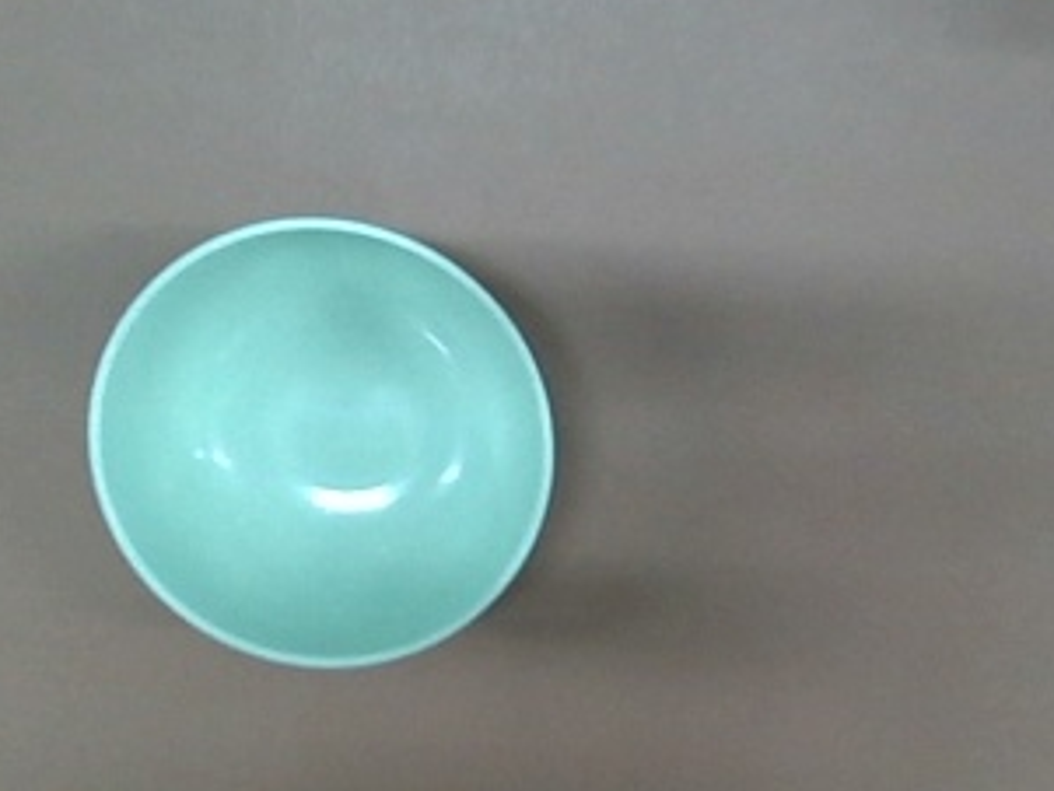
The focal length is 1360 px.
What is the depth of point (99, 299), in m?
0.43
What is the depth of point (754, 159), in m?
0.42
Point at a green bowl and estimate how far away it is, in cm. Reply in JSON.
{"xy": [320, 407], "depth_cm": 43.5}
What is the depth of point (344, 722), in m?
0.48
